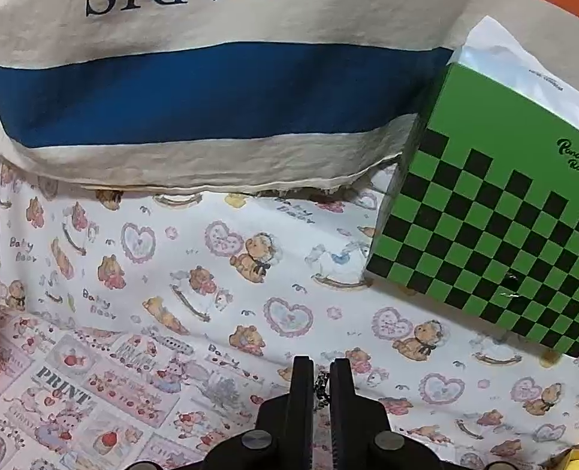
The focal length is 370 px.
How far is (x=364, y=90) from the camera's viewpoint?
0.226 m

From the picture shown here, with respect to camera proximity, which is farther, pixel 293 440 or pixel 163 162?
pixel 163 162

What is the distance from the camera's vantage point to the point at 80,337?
26.6cm

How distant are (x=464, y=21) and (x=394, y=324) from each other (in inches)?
9.51

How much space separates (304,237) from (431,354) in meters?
0.125

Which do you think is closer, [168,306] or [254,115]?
[254,115]

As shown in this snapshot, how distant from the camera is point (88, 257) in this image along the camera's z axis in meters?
0.292

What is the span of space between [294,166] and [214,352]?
166 millimetres

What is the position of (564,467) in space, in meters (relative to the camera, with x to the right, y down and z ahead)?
(0.246, 0.204, 0.210)

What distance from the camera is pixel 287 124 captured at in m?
0.231

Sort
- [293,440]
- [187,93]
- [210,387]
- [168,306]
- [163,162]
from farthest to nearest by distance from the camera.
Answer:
[168,306]
[210,387]
[163,162]
[187,93]
[293,440]

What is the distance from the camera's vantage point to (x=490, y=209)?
0.590 ft

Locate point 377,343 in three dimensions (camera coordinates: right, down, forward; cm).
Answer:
(6.3, 7.7, 24.9)

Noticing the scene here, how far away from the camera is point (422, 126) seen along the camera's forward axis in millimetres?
196

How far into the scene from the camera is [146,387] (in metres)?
0.250

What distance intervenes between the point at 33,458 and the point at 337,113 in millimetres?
305

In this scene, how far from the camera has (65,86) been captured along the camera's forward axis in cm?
20.0

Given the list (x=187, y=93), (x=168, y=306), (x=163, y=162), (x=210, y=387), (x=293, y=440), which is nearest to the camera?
(x=293, y=440)

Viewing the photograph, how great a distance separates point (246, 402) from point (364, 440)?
8.16 inches

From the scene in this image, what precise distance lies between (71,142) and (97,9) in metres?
0.097

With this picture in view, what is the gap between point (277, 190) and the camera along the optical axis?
0.905ft

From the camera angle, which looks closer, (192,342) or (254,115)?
(254,115)

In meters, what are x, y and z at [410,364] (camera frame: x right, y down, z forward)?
(0.089, 0.095, 0.249)
